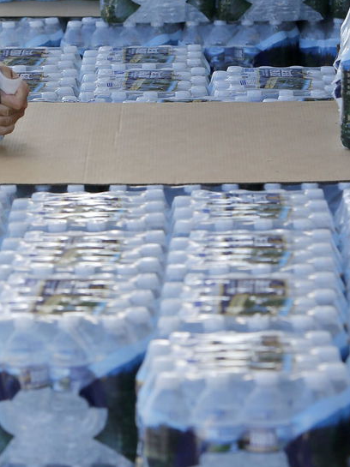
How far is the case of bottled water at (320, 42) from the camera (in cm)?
535.2
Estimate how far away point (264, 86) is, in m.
4.512
